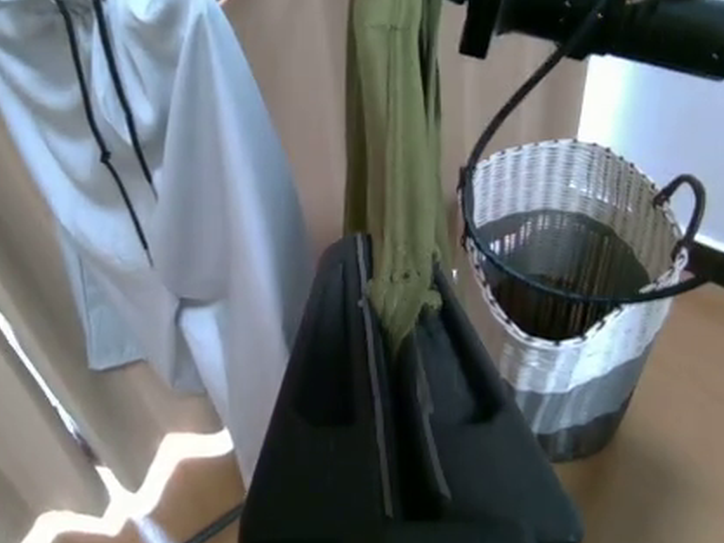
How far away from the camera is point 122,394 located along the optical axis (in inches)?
34.87

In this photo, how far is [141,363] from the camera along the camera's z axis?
894 mm

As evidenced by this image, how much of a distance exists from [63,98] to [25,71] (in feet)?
0.161

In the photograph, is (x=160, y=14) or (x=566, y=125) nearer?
(x=160, y=14)

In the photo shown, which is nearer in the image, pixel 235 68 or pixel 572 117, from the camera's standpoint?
pixel 235 68

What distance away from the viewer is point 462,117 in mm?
1027

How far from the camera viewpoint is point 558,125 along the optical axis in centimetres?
123.3

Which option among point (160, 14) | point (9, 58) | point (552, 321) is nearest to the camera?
point (160, 14)

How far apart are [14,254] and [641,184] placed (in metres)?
0.957

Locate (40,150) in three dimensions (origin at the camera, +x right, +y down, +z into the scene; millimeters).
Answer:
(-337, -128, 571)

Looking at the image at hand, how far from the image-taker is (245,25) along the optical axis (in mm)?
734

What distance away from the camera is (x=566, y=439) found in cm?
93.0

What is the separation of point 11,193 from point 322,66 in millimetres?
450

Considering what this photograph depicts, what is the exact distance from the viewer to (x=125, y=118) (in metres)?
0.391

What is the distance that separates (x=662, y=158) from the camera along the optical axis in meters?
1.311

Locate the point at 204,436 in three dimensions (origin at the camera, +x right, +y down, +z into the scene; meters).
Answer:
(-0.306, 0.320, 1.071)

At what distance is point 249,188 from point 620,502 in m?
0.954

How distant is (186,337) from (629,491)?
835 millimetres

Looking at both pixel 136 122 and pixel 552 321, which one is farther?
pixel 552 321

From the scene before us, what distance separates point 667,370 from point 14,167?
4.069ft

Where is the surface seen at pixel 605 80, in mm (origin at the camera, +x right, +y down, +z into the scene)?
(548, -432, 1298)

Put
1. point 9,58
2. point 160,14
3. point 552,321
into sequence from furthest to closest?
point 552,321 > point 9,58 > point 160,14

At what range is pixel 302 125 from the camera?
2.778ft
